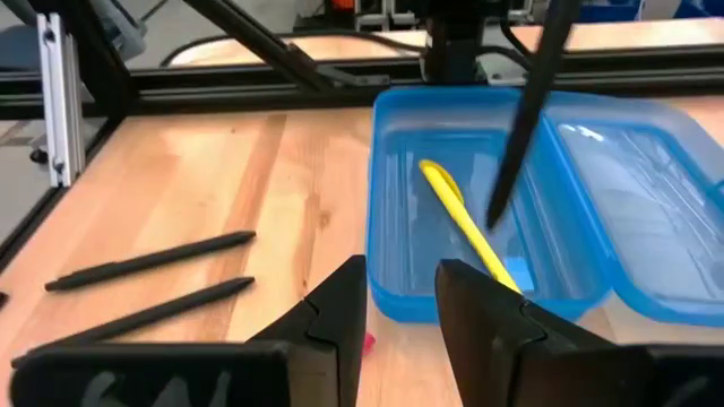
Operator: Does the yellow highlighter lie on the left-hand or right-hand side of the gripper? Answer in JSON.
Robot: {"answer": "right"}
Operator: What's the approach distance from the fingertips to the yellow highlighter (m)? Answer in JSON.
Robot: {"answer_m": 0.181}
